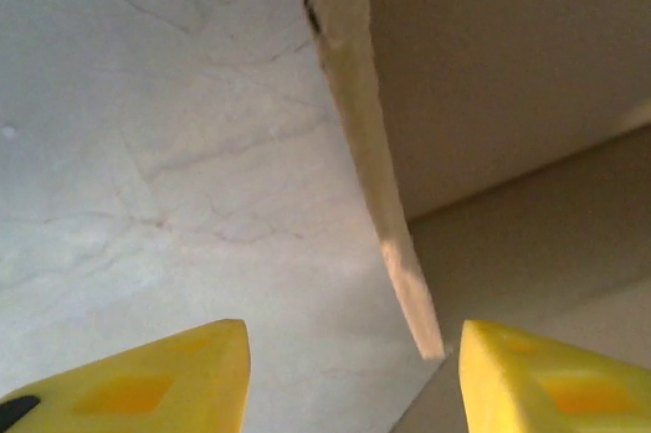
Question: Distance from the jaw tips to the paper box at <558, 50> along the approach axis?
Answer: 4.7 in

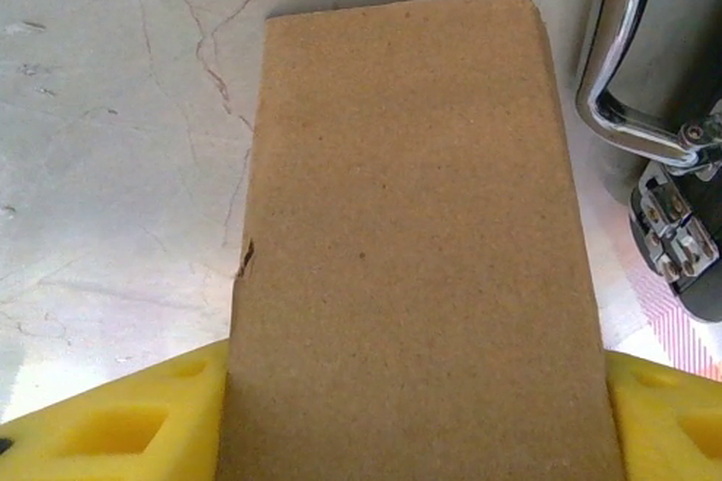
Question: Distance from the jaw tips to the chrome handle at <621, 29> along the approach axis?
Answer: 2.5 in

